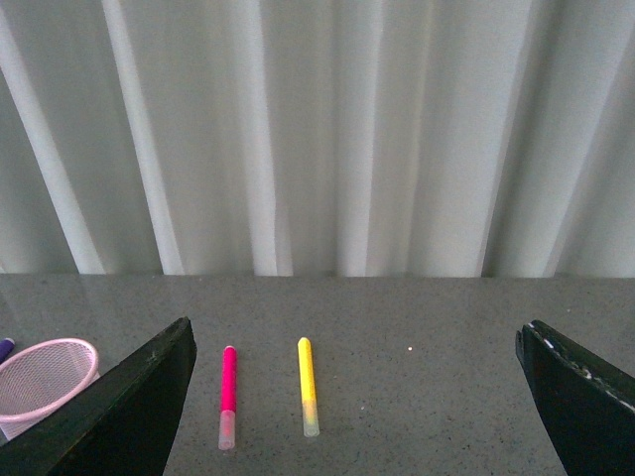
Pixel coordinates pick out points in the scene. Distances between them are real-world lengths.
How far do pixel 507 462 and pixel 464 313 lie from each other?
0.732ft

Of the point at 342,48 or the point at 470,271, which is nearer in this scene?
the point at 342,48

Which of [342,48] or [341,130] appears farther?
[341,130]

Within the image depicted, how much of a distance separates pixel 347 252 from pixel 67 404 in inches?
22.83

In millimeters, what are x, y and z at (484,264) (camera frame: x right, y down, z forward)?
(283, 36, 670)

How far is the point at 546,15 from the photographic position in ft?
1.56

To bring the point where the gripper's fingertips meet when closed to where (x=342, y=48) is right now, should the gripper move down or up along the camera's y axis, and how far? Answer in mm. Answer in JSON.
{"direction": "up", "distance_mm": 271}

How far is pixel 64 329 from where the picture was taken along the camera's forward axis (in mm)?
542

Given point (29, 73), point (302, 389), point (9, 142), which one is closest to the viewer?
point (302, 389)

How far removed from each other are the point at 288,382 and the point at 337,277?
23.7 centimetres

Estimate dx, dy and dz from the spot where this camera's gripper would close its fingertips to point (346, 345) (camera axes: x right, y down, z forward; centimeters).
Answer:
(2.9, 11.0, 40.8)

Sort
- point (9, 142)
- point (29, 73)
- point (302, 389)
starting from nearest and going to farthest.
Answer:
point (302, 389)
point (29, 73)
point (9, 142)

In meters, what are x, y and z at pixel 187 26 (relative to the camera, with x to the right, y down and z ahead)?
(-0.166, -0.274, 0.495)

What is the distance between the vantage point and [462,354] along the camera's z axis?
0.49m

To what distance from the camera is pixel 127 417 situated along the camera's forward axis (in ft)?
0.24

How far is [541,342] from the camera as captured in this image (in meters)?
0.09

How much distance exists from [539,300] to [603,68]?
1.050 feet

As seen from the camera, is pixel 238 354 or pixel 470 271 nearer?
pixel 238 354

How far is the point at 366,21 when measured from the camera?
18.42 inches

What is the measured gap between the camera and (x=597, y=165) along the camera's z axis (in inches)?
21.93

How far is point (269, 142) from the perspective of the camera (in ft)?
1.76

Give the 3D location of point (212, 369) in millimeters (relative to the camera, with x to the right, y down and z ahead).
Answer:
(-127, 153, 476)

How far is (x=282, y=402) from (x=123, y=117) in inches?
17.82

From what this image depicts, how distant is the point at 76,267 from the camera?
68.4 cm

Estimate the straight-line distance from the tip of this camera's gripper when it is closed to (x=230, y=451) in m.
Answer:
0.35

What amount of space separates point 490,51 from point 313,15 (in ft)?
0.74

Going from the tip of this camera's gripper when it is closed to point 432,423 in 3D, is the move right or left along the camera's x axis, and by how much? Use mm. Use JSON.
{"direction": "right", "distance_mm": 110}
